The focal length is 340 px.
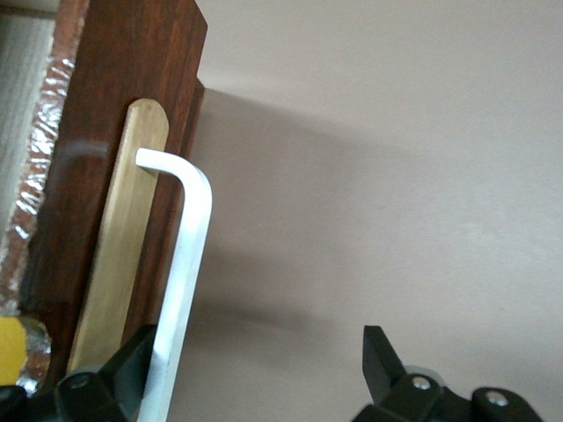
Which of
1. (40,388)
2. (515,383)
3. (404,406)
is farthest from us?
(515,383)

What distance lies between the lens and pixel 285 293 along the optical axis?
0.276m

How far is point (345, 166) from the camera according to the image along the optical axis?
0.910ft

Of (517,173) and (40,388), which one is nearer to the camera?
(40,388)

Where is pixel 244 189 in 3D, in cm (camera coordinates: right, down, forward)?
(-3.4, -2.1, 28.8)

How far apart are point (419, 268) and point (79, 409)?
23.5 cm

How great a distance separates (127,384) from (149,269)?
0.219 ft

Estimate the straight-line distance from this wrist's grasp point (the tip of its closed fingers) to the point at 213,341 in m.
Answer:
0.133

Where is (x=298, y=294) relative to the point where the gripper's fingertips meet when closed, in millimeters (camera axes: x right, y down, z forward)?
(22, 2, 110)

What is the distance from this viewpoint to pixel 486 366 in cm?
25.0

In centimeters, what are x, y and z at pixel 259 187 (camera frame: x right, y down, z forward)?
(-2.0, -2.3, 28.6)

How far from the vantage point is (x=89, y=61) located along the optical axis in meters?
0.117

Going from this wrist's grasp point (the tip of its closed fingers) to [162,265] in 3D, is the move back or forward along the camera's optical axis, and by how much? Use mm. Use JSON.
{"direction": "forward", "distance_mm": 25}

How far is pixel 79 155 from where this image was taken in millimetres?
120

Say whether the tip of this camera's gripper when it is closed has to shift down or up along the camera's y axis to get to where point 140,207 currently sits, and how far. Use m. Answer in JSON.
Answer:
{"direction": "up", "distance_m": 0.065}

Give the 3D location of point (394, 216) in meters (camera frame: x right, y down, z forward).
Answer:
(0.087, 0.002, 0.268)

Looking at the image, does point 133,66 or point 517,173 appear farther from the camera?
point 517,173

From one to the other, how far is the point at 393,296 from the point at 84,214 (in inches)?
8.64

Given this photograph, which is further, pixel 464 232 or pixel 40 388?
pixel 464 232

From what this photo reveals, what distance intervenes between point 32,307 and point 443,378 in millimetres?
264

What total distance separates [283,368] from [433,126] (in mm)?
227

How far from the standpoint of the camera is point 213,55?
0.303m

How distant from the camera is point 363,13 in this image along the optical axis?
28.6 cm

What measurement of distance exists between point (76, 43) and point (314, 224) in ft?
0.658

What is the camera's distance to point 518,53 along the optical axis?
264mm

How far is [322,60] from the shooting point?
0.944 feet

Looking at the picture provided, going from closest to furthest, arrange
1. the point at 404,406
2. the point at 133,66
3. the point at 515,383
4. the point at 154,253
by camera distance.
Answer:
the point at 404,406 → the point at 133,66 → the point at 154,253 → the point at 515,383
